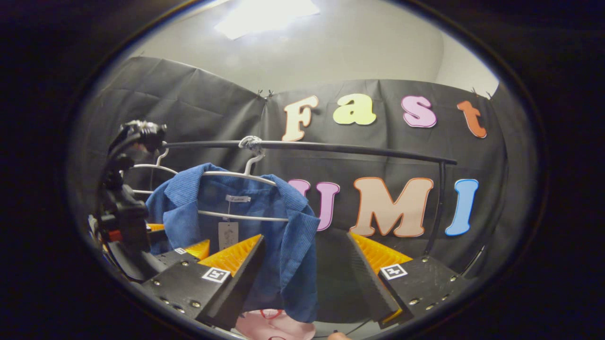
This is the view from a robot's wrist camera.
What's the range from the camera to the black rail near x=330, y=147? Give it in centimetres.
About 29.5 centimetres

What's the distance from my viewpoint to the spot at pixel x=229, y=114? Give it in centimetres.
About 90.1 centimetres

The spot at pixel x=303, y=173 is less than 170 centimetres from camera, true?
Yes

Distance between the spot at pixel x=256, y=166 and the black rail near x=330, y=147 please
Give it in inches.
About 31.9 inches

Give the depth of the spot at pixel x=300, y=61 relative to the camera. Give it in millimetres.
About 1027 millimetres

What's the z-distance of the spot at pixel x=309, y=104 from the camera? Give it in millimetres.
About 927 millimetres

